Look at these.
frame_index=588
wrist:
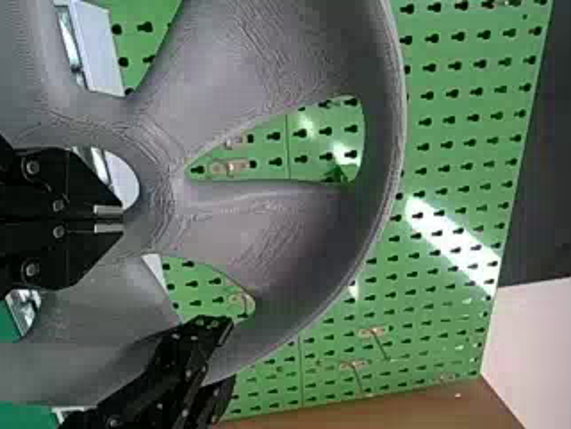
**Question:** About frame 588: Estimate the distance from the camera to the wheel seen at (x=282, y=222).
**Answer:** 18.9 centimetres or so.

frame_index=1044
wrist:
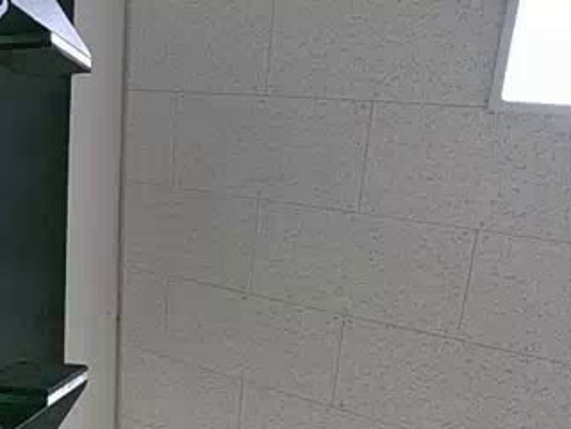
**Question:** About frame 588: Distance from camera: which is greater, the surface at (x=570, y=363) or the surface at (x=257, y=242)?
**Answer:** The surface at (x=570, y=363) is the farther one.

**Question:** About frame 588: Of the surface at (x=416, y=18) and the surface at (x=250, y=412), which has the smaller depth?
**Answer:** The closer one is the surface at (x=416, y=18).

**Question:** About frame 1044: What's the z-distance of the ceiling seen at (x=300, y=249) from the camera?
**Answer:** Around 112.2 centimetres.

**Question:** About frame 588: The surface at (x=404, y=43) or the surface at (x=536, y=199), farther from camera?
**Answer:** I'd go with the surface at (x=536, y=199).

